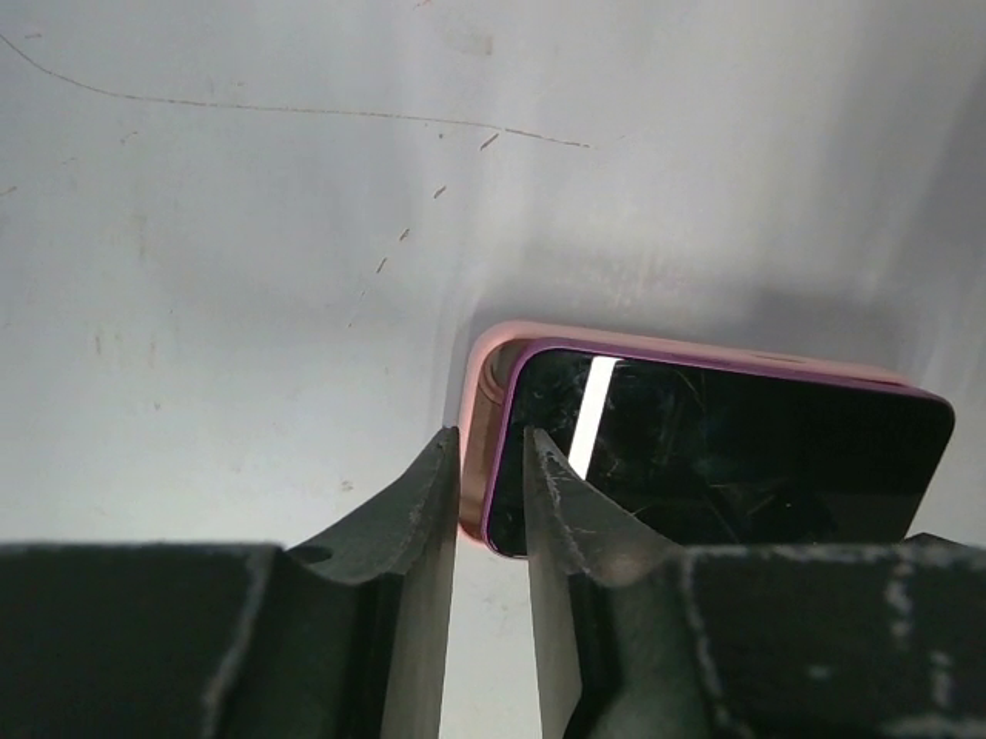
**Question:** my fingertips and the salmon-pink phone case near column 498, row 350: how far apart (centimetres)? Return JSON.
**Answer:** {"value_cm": 3.7}

